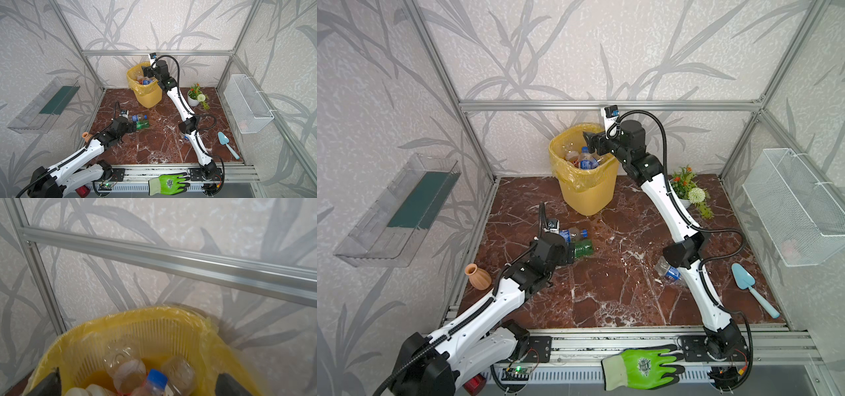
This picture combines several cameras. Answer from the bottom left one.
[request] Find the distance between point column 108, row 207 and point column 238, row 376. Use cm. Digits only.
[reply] 31.5
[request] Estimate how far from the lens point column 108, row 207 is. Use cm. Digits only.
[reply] 30.3
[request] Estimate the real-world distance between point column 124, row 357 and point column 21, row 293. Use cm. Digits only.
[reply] 44.5
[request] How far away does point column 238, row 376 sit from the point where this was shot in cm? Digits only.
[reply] 21.6
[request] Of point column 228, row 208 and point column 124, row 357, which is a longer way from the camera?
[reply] point column 124, row 357
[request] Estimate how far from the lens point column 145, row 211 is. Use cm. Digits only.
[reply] 27.6
